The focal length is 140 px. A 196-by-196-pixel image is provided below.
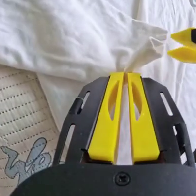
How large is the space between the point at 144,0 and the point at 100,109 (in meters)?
0.25

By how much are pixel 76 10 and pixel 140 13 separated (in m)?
0.12

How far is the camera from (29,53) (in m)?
0.15

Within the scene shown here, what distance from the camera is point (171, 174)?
1.91 inches

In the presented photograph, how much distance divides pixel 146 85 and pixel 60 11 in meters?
0.14

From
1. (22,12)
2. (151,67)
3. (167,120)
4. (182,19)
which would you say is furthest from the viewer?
(182,19)

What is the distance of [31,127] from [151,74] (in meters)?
0.20

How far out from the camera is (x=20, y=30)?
0.15m

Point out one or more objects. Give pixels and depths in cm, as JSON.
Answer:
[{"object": "patterned bed mat", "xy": [6, 120], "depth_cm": 15.7}]

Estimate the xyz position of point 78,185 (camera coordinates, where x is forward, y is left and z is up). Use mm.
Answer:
(53, 10, -36)

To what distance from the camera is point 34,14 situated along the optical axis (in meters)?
0.15

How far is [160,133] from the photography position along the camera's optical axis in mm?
70

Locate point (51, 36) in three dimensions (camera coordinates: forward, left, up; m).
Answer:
(0.158, 0.062, 0.074)

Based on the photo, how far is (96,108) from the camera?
9.0 cm

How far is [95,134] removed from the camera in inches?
3.03

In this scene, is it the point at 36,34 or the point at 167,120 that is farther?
the point at 36,34

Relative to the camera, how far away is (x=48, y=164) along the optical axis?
173 mm

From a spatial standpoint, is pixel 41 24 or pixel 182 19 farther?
pixel 182 19
